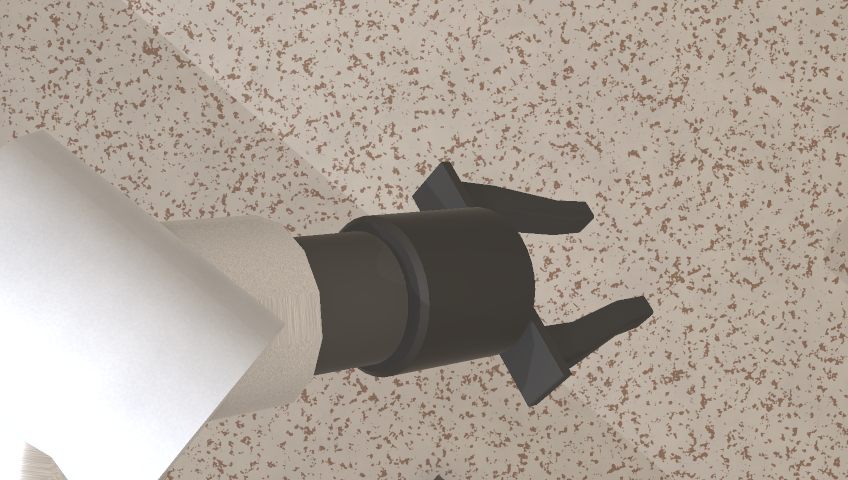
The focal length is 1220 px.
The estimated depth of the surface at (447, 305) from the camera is 0.444 m.
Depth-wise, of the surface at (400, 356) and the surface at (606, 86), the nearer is the surface at (400, 356).
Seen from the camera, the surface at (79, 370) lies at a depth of 0.335 m.
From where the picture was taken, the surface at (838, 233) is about 1.476 m away.
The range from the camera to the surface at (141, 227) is 0.364 m.
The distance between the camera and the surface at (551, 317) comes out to 1.478 m.
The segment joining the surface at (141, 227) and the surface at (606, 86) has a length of 1.157 m.
